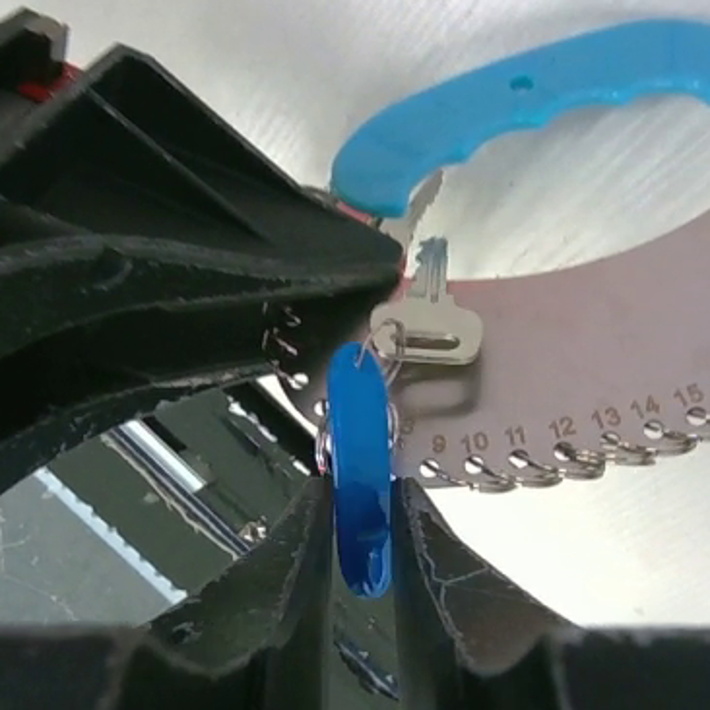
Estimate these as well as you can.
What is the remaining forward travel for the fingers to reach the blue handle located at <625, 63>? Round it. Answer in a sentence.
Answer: The forward offset of the blue handle located at <625, 63> from the gripper's fingertips along the gripper's pointing direction is 12 centimeters.
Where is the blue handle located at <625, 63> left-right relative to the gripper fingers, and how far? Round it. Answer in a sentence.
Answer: Relative to the jaws, the side-to-side position of the blue handle located at <625, 63> is 7 centimeters right.
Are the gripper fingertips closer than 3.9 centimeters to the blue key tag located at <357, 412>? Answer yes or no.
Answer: Yes
